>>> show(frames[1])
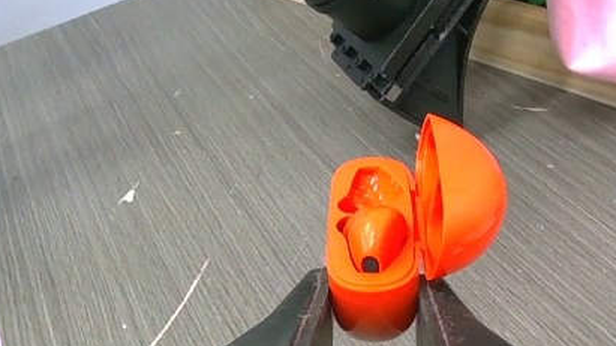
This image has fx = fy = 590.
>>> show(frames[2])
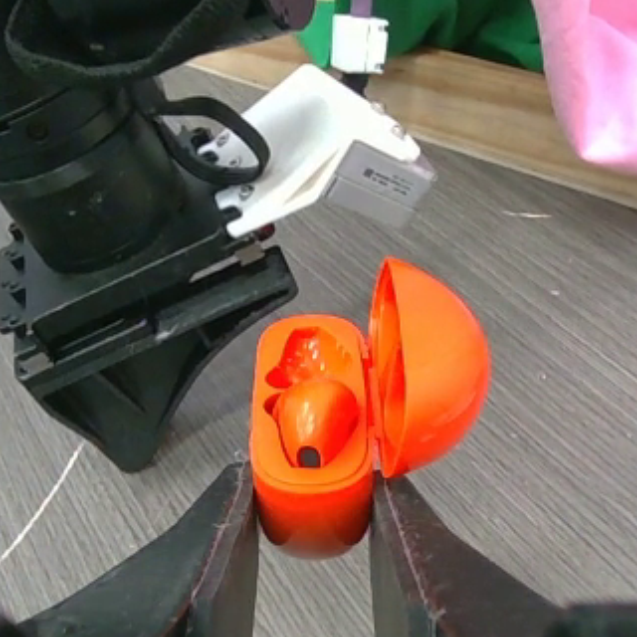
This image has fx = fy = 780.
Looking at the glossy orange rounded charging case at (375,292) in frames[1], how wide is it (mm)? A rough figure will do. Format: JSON {"estimate_mm": 45}
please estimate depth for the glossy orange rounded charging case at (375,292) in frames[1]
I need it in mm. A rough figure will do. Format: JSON {"estimate_mm": 121}
